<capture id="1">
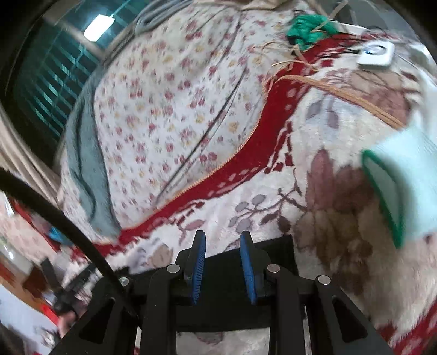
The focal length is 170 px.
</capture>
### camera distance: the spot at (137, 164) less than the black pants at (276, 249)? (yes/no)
No.

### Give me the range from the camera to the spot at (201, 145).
17.3 inches.

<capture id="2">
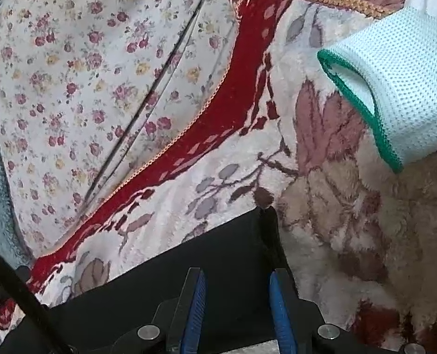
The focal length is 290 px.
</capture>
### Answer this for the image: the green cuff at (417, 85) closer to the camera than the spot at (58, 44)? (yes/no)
Yes.

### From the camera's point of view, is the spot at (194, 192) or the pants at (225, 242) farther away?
The spot at (194, 192).

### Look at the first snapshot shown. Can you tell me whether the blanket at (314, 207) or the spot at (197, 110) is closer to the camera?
The blanket at (314, 207).

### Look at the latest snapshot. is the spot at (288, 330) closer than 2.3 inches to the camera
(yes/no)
No.

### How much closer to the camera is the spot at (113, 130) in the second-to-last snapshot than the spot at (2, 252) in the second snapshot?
4.9 inches.

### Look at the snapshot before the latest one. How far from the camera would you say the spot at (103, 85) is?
16.6 inches.

